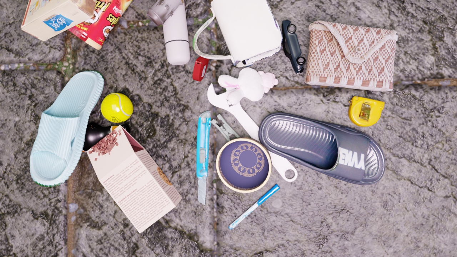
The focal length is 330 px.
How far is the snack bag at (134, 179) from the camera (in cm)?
69.8
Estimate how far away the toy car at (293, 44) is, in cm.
68.3
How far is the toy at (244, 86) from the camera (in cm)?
68.9
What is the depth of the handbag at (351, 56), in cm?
65.0
